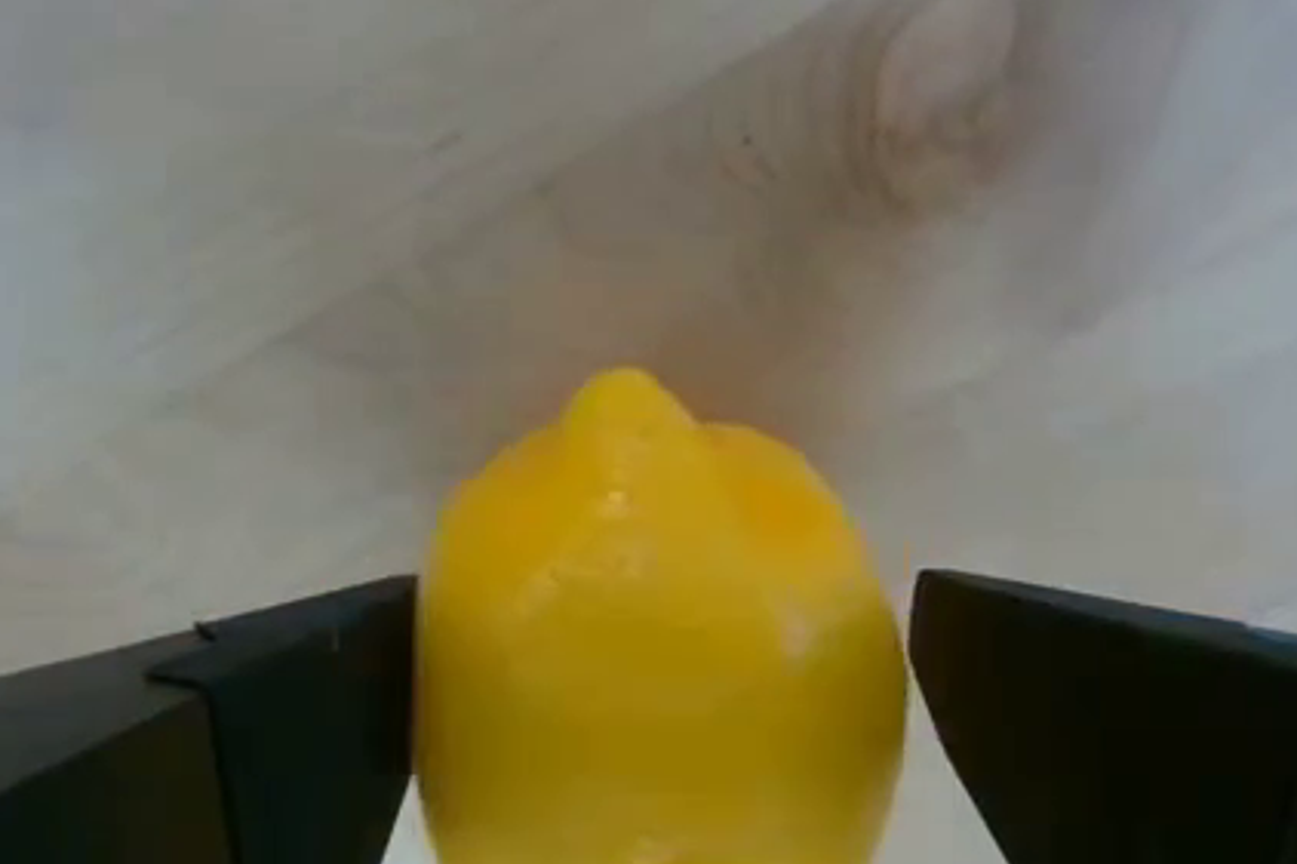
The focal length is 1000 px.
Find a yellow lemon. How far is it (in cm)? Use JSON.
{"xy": [659, 681], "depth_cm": 9.0}
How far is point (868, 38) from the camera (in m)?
0.10
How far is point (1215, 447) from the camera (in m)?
0.12
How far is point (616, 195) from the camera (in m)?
0.10
